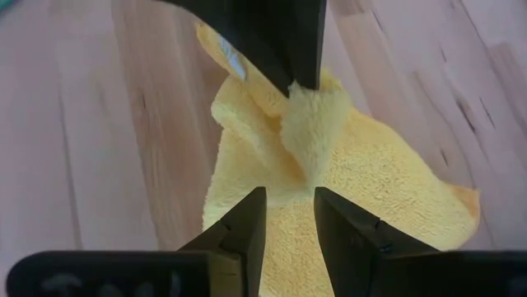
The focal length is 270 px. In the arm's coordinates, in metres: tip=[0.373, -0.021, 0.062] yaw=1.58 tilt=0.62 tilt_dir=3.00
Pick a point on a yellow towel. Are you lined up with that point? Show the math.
Yellow towel: at (300, 143)
Where the gripper would land if lowered straight down: (285, 197)
Gap right in the image ≈ 0.003 m
Gap up in the image ≈ 0.020 m
Image right, in the arm's axes = (cos(yaw), sin(yaw)) = (cos(1.58), sin(1.58)) = (-0.009, 1.000)
Image up, in the arm's axes = (-sin(yaw), cos(yaw)) = (-1.000, -0.009)
Move = gap right * image right + gap up * image up = 0.003 * (-0.009, 1.000) + 0.020 * (-1.000, -0.009) = (-0.020, 0.003) m
Target = tip + move = (0.373, -0.021) + (-0.020, 0.003) = (0.353, -0.018) m
Distance to move = sqrt((-0.020)^2 + 0.003^2) = 0.02022 m
Lined up (within 0.02 m)? 0.02022 >= 0.02, so no
